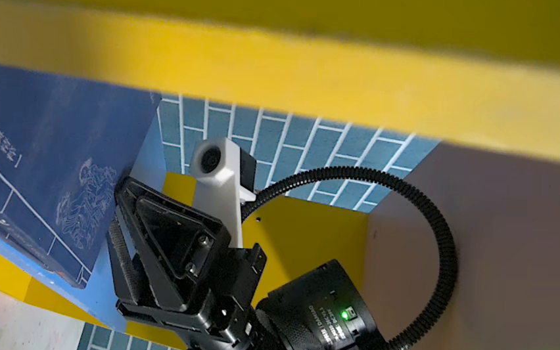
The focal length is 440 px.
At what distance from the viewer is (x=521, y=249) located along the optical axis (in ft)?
0.992

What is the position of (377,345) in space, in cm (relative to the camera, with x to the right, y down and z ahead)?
(5.4, 9.9, 30.4)

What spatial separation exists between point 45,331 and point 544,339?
1.919 feet

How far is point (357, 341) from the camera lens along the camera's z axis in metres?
0.300

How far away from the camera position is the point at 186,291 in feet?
0.771

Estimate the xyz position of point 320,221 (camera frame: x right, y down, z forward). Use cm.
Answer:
(4.0, 5.4, 57.1)

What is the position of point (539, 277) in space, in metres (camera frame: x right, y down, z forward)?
(0.124, 0.050, 0.283)

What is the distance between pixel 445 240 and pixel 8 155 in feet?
1.035

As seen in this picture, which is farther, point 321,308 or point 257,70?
point 321,308

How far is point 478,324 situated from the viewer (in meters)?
0.324

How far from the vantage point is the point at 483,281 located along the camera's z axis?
0.329 m

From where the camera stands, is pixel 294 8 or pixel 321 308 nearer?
pixel 294 8

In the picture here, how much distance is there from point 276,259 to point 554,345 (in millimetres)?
310

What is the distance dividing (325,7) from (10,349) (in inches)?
23.35

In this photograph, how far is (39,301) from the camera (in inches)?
18.80

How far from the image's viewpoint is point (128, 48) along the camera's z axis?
4.5 centimetres

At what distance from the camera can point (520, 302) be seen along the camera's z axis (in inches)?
11.47

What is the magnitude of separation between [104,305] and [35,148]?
7.88 inches

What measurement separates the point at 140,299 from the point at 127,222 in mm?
51

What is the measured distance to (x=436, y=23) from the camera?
0.147 ft
